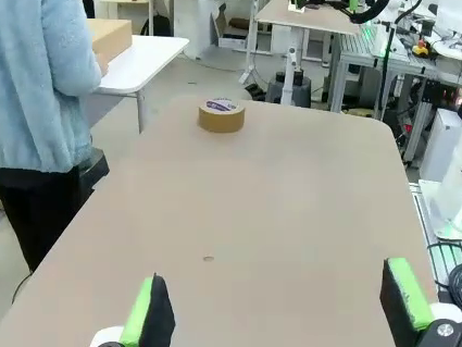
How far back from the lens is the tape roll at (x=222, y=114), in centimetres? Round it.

86 centimetres.

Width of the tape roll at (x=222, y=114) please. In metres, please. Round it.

0.10 metres.

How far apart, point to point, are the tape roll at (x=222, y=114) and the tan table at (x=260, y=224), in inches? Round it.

12 inches.

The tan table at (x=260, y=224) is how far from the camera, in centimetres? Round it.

65 centimetres.

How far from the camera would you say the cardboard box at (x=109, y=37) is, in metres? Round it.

1.25 metres.

